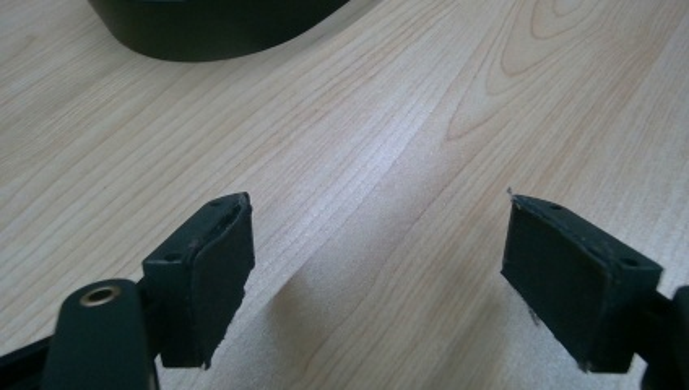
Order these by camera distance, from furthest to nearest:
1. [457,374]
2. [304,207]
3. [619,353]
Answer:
1. [304,207]
2. [457,374]
3. [619,353]

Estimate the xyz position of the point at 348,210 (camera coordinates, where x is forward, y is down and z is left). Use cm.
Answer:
(12.7, 0.5, -0.1)

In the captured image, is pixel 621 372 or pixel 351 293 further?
pixel 351 293

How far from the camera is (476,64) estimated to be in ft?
0.525

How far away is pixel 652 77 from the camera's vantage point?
0.148 metres

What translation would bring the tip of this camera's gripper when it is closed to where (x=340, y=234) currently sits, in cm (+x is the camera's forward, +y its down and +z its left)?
(0.9, 0.6, 1.1)

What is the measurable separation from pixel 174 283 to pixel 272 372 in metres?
0.051

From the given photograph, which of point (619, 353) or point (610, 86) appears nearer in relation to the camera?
point (619, 353)

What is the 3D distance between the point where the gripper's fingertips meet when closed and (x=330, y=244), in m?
0.019

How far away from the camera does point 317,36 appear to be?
0.178 meters

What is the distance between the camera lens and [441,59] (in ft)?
0.536

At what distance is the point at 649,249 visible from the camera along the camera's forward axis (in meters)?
0.112

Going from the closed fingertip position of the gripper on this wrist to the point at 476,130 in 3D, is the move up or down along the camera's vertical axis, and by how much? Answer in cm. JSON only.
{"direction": "up", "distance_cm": 3.3}

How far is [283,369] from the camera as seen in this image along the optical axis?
102mm

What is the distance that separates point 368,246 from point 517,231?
1.91 inches

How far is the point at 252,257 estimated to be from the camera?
114 millimetres

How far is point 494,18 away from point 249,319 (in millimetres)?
178

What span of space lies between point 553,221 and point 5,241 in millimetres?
180

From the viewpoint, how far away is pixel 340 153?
140 millimetres

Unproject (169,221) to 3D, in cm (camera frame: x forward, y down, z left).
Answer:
(13.0, 1.0, 6.5)

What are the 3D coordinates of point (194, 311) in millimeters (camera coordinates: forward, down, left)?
(67, 22, 29)

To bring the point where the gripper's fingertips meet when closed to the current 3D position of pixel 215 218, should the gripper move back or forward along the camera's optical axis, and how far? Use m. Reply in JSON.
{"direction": "back", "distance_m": 0.032}

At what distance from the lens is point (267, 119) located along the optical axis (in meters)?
0.152

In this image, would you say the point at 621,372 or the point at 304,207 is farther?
the point at 304,207

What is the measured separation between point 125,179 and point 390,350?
12.0cm

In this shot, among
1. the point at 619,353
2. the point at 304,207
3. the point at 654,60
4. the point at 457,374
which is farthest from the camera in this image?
the point at 654,60
